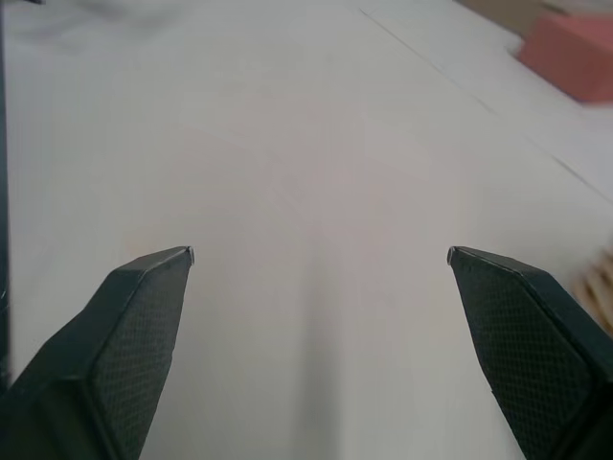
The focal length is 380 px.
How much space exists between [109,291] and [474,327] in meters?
0.079

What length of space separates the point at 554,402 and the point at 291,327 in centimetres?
13.3

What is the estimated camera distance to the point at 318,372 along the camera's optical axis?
0.562ft

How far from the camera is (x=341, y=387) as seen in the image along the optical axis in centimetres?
16.8

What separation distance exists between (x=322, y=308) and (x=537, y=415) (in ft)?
0.435

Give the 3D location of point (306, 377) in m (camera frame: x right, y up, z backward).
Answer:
(0.002, -0.066, -0.169)

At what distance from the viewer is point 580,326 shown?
0.060 meters

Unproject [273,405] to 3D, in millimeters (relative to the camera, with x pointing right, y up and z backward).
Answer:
(-12, -74, -158)

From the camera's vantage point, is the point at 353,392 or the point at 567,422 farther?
the point at 353,392

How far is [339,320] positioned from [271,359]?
4.0 centimetres

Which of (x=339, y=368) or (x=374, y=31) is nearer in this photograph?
(x=339, y=368)

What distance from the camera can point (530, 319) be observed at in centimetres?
6.7

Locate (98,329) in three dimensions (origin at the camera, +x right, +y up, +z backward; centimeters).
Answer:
(-3.2, -1.6, -5.9)

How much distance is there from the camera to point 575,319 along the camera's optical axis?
61mm

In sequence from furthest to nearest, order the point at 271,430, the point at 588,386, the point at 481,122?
the point at 481,122
the point at 271,430
the point at 588,386

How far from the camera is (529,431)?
67 millimetres

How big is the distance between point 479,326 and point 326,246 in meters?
0.138

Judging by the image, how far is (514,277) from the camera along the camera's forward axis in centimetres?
7.2

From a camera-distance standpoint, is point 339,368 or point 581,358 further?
point 339,368

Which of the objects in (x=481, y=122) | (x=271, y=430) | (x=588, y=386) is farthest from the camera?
(x=481, y=122)

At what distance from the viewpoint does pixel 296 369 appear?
17.1 centimetres

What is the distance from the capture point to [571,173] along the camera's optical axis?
12.41 inches

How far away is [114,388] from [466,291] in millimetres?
79
